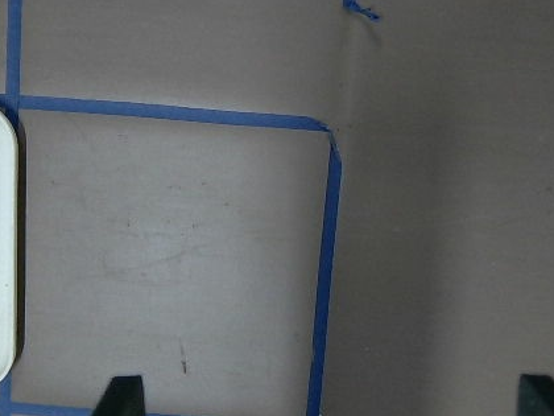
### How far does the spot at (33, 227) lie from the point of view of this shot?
46.5 cm

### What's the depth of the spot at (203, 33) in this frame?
43.5 cm

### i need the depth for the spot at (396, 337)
47.3 cm

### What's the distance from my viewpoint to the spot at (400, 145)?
44.5 cm

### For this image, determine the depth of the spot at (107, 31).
43.6 cm

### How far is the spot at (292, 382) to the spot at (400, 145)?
19.9 cm

